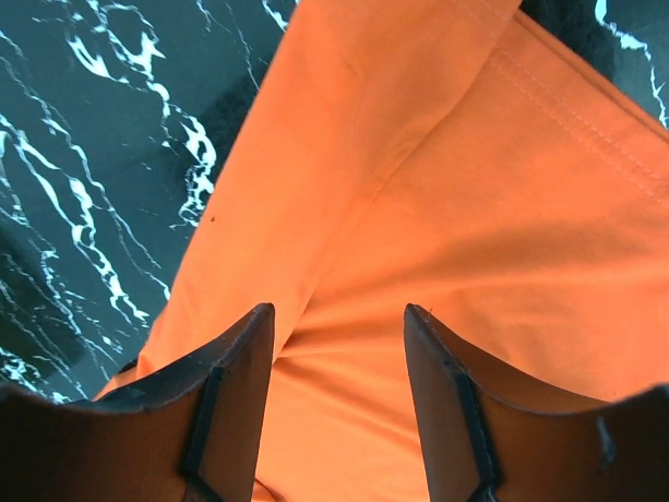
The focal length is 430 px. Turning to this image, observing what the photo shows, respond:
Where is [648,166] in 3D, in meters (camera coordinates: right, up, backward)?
(0.126, 0.034, -0.168)

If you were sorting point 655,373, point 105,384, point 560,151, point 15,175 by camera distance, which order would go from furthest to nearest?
point 105,384, point 15,175, point 655,373, point 560,151

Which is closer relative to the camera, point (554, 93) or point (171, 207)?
point (554, 93)

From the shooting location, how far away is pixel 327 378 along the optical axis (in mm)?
282

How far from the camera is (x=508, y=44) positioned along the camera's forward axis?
16.4 cm

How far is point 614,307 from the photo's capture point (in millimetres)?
198

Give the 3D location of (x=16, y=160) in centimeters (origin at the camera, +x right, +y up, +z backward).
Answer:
(-21.3, 6.1, -28.9)

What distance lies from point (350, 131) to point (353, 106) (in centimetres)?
1.1

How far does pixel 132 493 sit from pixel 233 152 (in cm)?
19.0

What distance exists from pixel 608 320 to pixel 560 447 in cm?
18.8

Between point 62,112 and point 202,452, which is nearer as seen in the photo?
point 202,452

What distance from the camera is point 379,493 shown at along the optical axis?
32.0 centimetres

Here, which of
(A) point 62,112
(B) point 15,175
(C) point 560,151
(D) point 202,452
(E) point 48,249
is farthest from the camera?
(E) point 48,249

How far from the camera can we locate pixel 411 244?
217mm

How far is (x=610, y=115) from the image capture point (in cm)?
16.4

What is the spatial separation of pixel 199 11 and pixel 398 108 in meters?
0.106

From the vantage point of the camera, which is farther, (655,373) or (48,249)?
(48,249)

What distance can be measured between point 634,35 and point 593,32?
0.045ft

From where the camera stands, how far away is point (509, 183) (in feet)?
0.620

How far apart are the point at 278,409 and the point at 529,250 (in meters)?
0.212

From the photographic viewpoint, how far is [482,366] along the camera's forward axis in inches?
3.48

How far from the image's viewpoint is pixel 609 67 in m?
0.158

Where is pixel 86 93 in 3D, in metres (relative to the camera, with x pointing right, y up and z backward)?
(-0.141, 0.090, -0.245)
